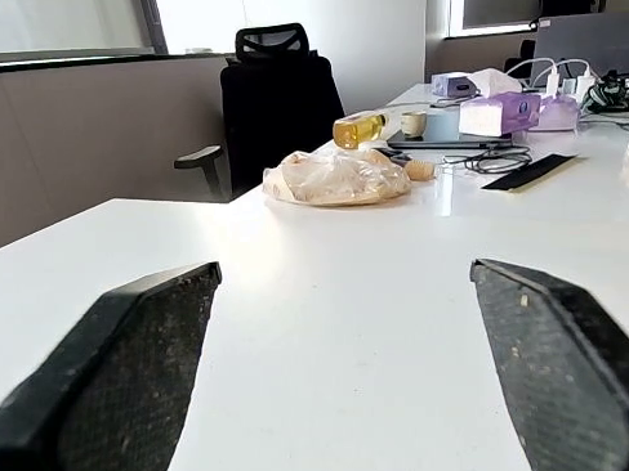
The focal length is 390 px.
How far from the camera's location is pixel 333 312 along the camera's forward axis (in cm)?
29.7

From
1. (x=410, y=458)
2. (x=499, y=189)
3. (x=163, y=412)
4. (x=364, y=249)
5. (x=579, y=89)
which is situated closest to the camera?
(x=163, y=412)

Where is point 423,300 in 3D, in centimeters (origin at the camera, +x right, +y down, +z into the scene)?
(8.5, 5.1, 29.9)

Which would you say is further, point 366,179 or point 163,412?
point 366,179

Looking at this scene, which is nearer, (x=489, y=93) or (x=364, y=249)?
(x=364, y=249)

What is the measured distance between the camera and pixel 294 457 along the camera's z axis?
193mm

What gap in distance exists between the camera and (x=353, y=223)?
45.1 cm

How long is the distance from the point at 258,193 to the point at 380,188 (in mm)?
188

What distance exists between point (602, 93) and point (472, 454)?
0.987 m

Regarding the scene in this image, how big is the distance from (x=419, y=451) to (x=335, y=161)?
41.4 centimetres

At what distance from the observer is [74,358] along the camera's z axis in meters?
0.058

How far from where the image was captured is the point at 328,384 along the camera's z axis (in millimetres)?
233

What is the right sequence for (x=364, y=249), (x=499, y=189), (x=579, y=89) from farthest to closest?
(x=579, y=89) > (x=499, y=189) > (x=364, y=249)

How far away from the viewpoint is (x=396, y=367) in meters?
0.239

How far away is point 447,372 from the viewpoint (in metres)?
0.230

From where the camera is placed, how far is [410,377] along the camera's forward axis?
23.0 centimetres

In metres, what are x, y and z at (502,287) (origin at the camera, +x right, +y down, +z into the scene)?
(0.040, 0.011, 0.080)

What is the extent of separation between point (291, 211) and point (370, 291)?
0.691ft

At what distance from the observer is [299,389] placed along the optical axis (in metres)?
0.232

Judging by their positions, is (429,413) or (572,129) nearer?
(429,413)

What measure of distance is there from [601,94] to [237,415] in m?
1.034

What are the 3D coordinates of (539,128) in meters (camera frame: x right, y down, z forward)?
(0.453, -0.216, 0.774)

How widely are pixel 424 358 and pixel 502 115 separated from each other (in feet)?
1.881
